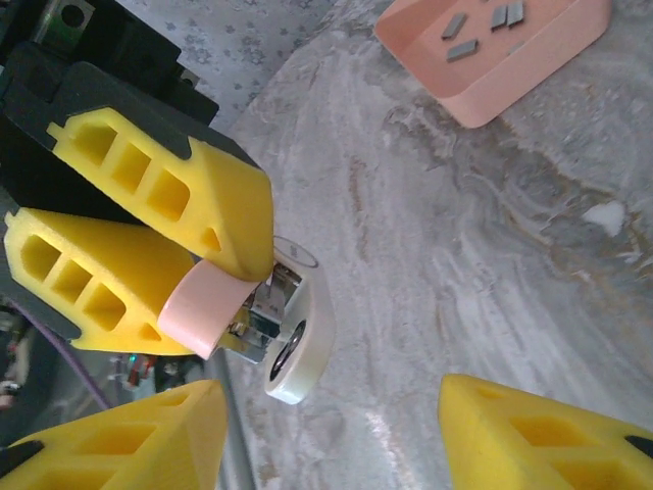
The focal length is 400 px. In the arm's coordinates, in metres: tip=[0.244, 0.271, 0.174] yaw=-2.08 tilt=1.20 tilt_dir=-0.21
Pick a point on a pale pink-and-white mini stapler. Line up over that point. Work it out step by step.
Pale pink-and-white mini stapler: at (214, 307)
Spot straight below the gripper: (526, 471)
Error right in the picture: about -0.015 m
Error up in the picture: about 0.018 m
Picture right, in the arm's axes = (cos(yaw), sin(yaw)) = (cos(-2.08), sin(-2.08)) = (-0.487, -0.873)
Picture up, in the arm's axes = (-sin(yaw), cos(yaw)) = (0.873, -0.487)
Move = error right * picture right + error up * picture up = -0.015 * (-0.487, -0.873) + 0.018 * (0.873, -0.487) = (0.023, 0.004) m
New position = tip + move = (0.244, 0.271) + (0.023, 0.004) = (0.267, 0.275) m
Distance to move = sqrt(0.023^2 + 0.004^2) = 0.023 m
Lined up before the move (within 0.02 m)? 0.023 >= 0.02, so no
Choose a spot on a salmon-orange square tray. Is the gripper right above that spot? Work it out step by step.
Salmon-orange square tray: at (510, 84)
Spot straight below the gripper: (526, 471)
Error right in the picture: about 0.070 m (as if seen from straight overhead; perspective puts the point's pixel left of the landing spot)
Error up in the picture: about 0.229 m
Picture right, in the arm's axes = (cos(yaw), sin(yaw)) = (cos(-2.08), sin(-2.08)) = (-0.487, -0.873)
Picture up, in the arm's axes = (-sin(yaw), cos(yaw)) = (0.873, -0.487)
Move = error right * picture right + error up * picture up = 0.070 * (-0.487, -0.873) + 0.229 * (0.873, -0.487) = (0.166, -0.173) m
New position = tip + move = (0.244, 0.271) + (0.166, -0.173) = (0.410, 0.098) m
Distance to move = sqrt(0.166^2 + (-0.173)^2) = 0.240 m
Lined up (within 0.02 m)? 0.240 >= 0.02, so no
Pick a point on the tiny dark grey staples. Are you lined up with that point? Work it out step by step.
Tiny dark grey staples: at (461, 48)
Spot straight below the gripper: (526, 471)
Error right in the picture: about 0.050 m (as if seen from straight overhead; perspective puts the point's pixel left of the landing spot)
Error up in the picture: about 0.322 m
Picture right, in the arm's axes = (cos(yaw), sin(yaw)) = (cos(-2.08), sin(-2.08)) = (-0.487, -0.873)
Picture up, in the arm's axes = (-sin(yaw), cos(yaw)) = (0.873, -0.487)
Move = error right * picture right + error up * picture up = 0.050 * (-0.487, -0.873) + 0.322 * (0.873, -0.487) = (0.257, -0.200) m
New position = tip + move = (0.244, 0.271) + (0.257, -0.200) = (0.501, 0.071) m
Distance to move = sqrt(0.257^2 + (-0.200)^2) = 0.326 m
Lined up (within 0.02 m)? 0.326 >= 0.02, so no
